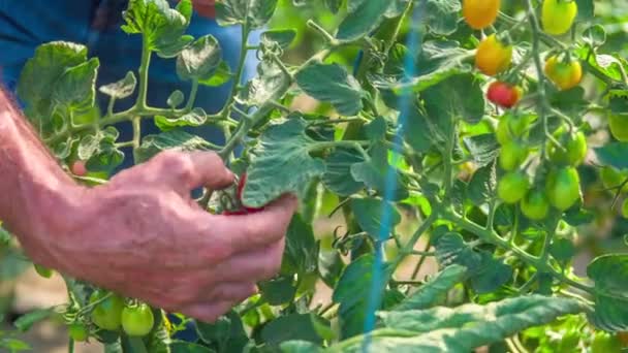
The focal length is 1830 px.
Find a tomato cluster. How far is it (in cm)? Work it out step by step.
Position in the image: (115, 316)
Endpoints: (69, 326), (153, 315)
Size in pixels = sqrt((153 - 69)^2 + (326 - 315)^2) = 85 px
Real size ≈ 6.2 cm
Distance = focal length * real size / size in pixels = 1830 * 6.2 / 85 = 133.5 cm
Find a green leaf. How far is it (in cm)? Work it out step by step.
Position in the image: (280, 163)
Endpoints: (251, 205), (306, 122)
Size in pixels = sqrt((306 - 251)^2 + (205 - 122)^2) = 100 px
Real size ≈ 6.8 cm
Distance = focal length * real size / size in pixels = 1830 * 6.8 / 100 = 124.4 cm
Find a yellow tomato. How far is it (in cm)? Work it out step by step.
Position in the image: (493, 56)
Endpoints: (484, 73), (500, 41)
Size in pixels = sqrt((500 - 484)^2 + (73 - 41)^2) = 36 px
Real size ≈ 2.4 cm
Distance = focal length * real size / size in pixels = 1830 * 2.4 / 36 = 122.0 cm
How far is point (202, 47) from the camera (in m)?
1.38
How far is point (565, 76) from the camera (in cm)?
121.7
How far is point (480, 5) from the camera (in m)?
1.21
